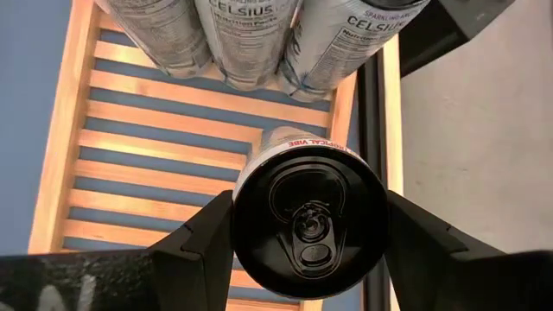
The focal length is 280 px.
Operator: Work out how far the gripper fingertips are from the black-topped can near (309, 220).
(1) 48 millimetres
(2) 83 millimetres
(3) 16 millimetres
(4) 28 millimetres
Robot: 3
